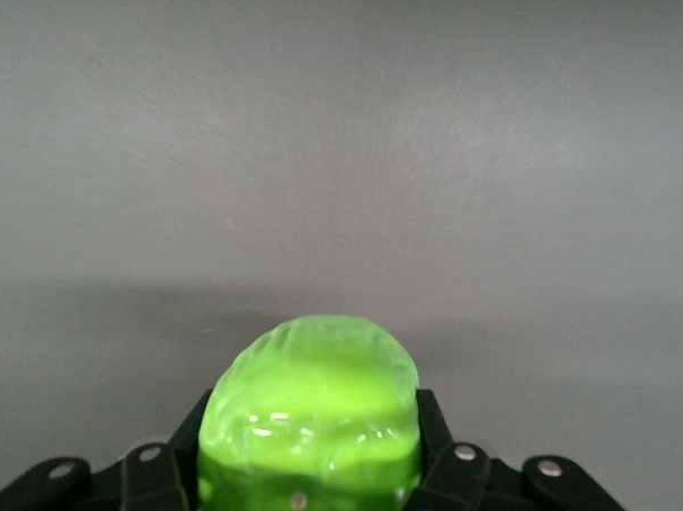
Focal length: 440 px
> Compute the depth of the apple seen at (307, 404) in camera coordinates. (Unit: metres) Leave out the unit.
0.111
> How far from the apple seen at (307, 404) is point (3, 456)? (Unit: metres) Leave out the unit.
0.256
> How long would a straight line from point (524, 107) to point (230, 278) be? (Unit: metres) Leave out the unit.
0.188
> Is it the case that point (337, 367) lies farther from the camera than point (230, 278)? Answer yes or no.
No.
> Say the depth of point (151, 274). (Unit: metres) Leave out the unit.
0.246
> How far does the camera sit from point (524, 107)? (Unit: metres) Leave out the unit.
0.239
> ok so point (445, 480) and point (468, 277), which one is further away from the camera in this shot
point (468, 277)
